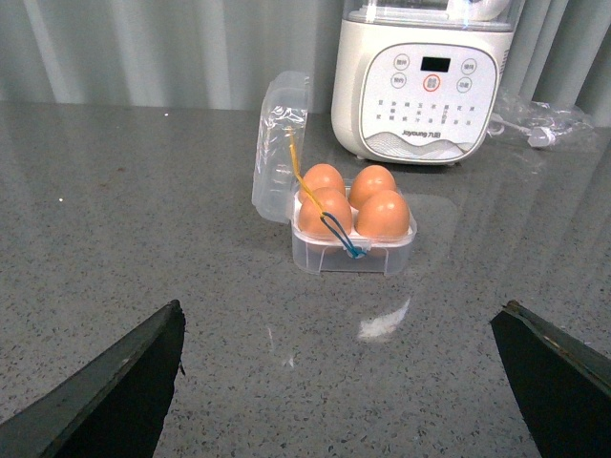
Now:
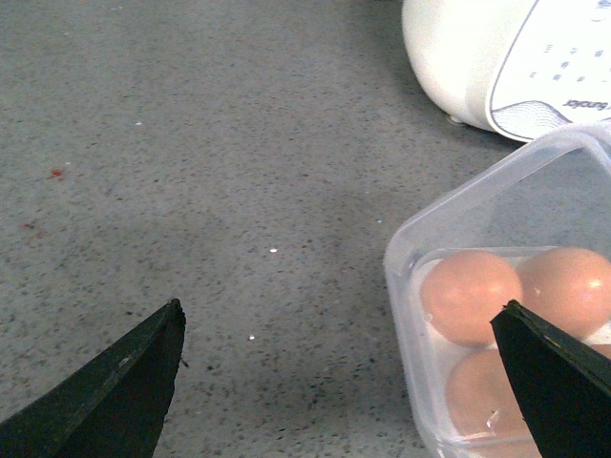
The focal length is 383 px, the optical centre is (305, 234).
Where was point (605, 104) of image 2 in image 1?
[425, 133]
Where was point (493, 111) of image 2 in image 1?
[365, 139]
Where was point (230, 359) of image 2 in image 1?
[197, 229]
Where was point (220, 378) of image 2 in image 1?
[190, 234]
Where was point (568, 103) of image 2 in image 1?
[404, 133]
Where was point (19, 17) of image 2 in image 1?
[113, 116]
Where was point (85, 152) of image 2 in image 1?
[138, 162]
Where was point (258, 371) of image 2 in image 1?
[211, 233]
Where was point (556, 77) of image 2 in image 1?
[391, 118]
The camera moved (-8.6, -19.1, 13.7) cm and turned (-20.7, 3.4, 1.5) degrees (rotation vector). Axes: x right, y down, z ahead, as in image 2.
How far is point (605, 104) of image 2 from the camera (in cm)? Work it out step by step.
In image 1: (425, 133)
Lens distortion: small
With the camera's turn undone = (425, 133) rotated by (20.7, -3.4, -1.5) degrees = (415, -39)
Shift in x = 415 − 605 = -190 px
Pixels from centre = 415 − 305 = 110 px
Depth = (focal length × move right − pixels from centre × move ahead) / shift = (383 × (-8.6) − 110 × 13.7) / (-190) = (-3293.8 − 1507) / (-190) = -4800.8 / (-190) = 25.3 cm
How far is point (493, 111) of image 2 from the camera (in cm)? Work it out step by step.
In image 1: (365, 139)
Lens distortion: small
With the camera's turn undone = (365, 139) rotated by (20.7, -3.4, -1.5) degrees = (345, -31)
Shift in x = 345 − 493 = -148 px
Pixels from centre = 345 − 305 = 40 px
Depth = (focal length × move right − pixels from centre × move ahead) / shift = (383 × (-8.6) − 40 × 13.7) / (-148) = (-3293.8 − 548) / (-148) = -3841.8 / (-148) = 26.0 cm
